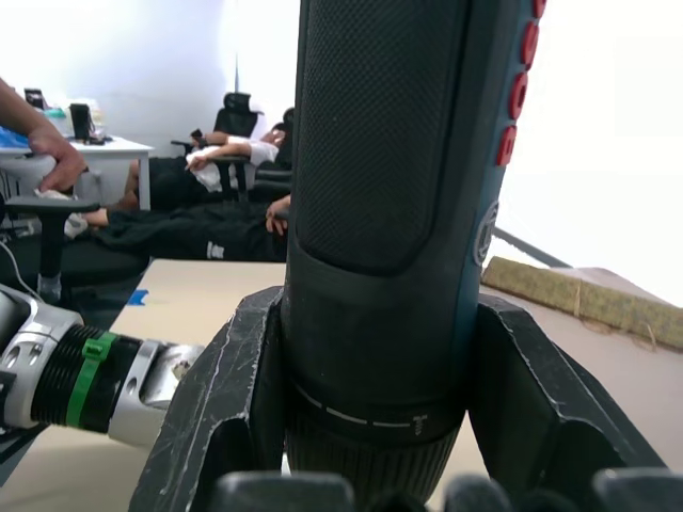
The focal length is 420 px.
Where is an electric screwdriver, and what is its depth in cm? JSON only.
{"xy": [407, 132], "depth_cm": 5.7}
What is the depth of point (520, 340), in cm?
6.8
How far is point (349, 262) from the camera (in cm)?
6.3
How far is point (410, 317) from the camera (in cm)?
6.5
